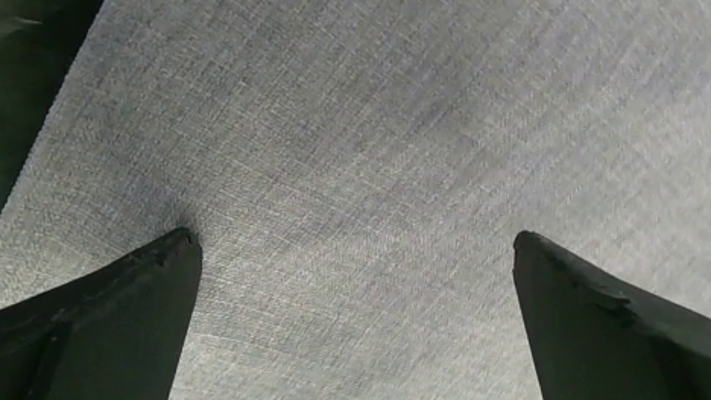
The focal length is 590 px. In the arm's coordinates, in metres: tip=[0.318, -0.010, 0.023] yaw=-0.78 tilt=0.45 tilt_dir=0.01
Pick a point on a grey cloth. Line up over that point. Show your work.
Grey cloth: pixel (404, 34)
Where the gripper would land: (335, 211)
Offset right in the picture ≈ 0.017 m
Offset up in the picture ≈ 0.048 m
Picture right, in the arm's axes = (cos(yaw), sin(yaw)) = (cos(-0.78), sin(-0.78)) = (0.711, -0.703)
Picture up, in the arm's axes = (-sin(yaw), cos(yaw)) = (0.703, 0.711)
Move = offset right × picture right + offset up × picture up = 0.017 × (0.711, -0.703) + 0.048 × (0.703, 0.711) = (0.046, 0.022) m
Target = tip + move = (0.318, -0.010) + (0.046, 0.022) = (0.364, 0.012) m
Distance to move = √(0.046² + 0.022²) = 0.051 m
Lined up before the move (within 0.02 m)? 0.051 ≥ 0.02, so no
